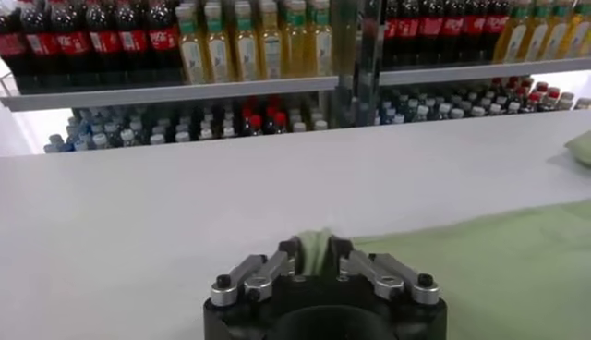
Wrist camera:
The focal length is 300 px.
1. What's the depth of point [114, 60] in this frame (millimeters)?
787mm
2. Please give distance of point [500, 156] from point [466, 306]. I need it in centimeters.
22.7cm
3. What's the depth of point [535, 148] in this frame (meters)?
0.369m
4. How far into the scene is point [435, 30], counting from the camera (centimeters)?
89.5cm
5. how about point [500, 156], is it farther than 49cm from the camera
no
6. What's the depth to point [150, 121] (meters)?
1.001m
